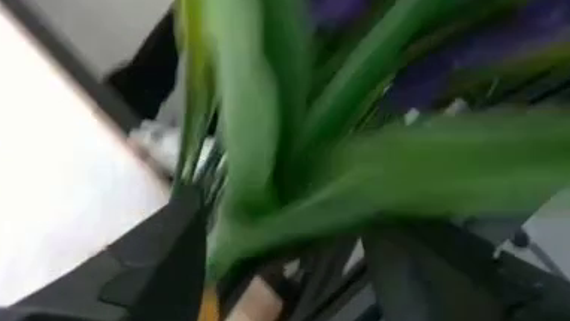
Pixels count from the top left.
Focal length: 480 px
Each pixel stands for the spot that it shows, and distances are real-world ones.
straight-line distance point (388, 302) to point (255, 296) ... 25.1 centimetres
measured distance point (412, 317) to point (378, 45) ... 4.8 centimetres
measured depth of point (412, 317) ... 8.6 centimetres
